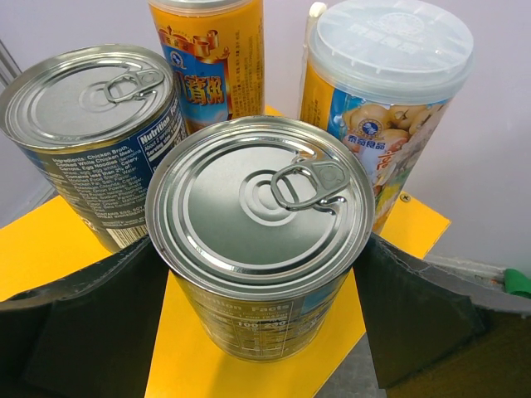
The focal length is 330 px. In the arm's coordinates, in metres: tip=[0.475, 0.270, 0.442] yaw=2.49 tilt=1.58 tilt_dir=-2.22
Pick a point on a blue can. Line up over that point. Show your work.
Blue can: pixel (261, 215)
Spot straight below the gripper: (261, 236)
Gap right in the image ≈ 0.001 m
Gap up in the image ≈ -0.013 m, ignoring height (the point only appears above the landing spot because of the viewpoint)
Image right, in the arm's axes = (cos(yaw), sin(yaw)) = (cos(2.49), sin(2.49)) = (-0.795, 0.606)
Image up, in the arm's axes = (-sin(yaw), cos(yaw)) = (-0.606, -0.795)
Move = gap right · image right + gap up · image up = 0.001 · (-0.795, 0.606) + (-0.013) · (-0.606, -0.795) = (0.007, 0.011) m
New position = tip + move = (0.475, 0.270) + (0.007, 0.011) = (0.482, 0.281) m
Length of the move = √(0.007² + 0.011²) = 0.013 m
Lined up before moving (within 0.02 m)? 0.013 < 0.02, so yes
